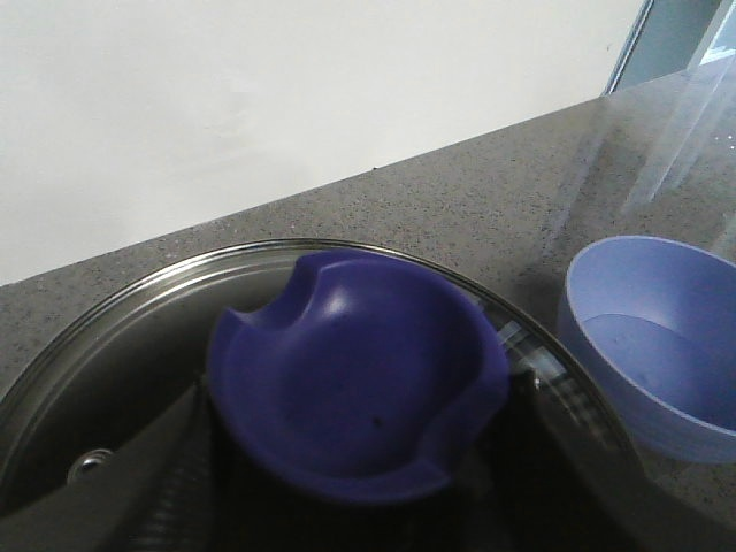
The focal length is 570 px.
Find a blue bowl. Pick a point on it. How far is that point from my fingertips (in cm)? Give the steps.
Where the fingertips would meet: at (366, 414), depth ≈ 11.6 cm
Blue bowl: at (359, 385), depth ≈ 12.1 cm
Forward = object depth − fingertip depth = 12.1 − 11.6 = 0.5 cm
Right of the fingertips ≈ -0.2 cm
Down from the fingertips ≈ -0.5 cm
Total distance = √(forward² + right² + down²) = √(0.5² + (-0.2)² + (-0.5)²) = 0.7 cm
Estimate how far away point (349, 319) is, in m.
0.131
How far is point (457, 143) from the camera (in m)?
0.573
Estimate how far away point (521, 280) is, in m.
0.431
